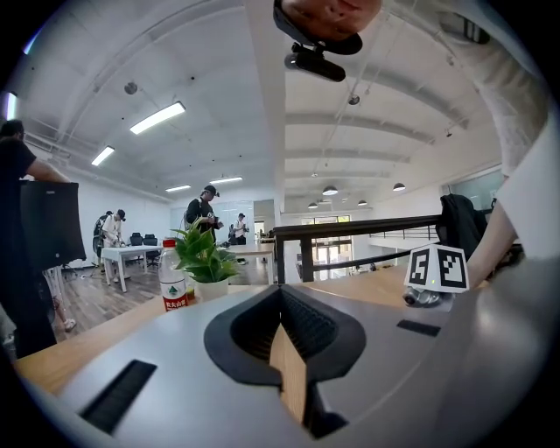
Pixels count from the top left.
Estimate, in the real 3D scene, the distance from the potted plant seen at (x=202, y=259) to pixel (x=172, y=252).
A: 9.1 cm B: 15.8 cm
A
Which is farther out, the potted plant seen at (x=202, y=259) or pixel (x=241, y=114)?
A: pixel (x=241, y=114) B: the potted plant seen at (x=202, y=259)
A
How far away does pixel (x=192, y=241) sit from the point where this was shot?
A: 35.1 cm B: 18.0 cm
A
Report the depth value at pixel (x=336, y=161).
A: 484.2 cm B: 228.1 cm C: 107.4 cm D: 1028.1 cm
A
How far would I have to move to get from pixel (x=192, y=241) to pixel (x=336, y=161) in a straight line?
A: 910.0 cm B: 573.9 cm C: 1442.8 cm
B
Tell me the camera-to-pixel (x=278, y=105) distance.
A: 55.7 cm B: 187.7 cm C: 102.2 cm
C
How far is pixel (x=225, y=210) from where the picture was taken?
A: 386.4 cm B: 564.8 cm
B
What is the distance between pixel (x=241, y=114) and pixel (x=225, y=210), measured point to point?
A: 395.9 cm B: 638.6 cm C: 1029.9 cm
A
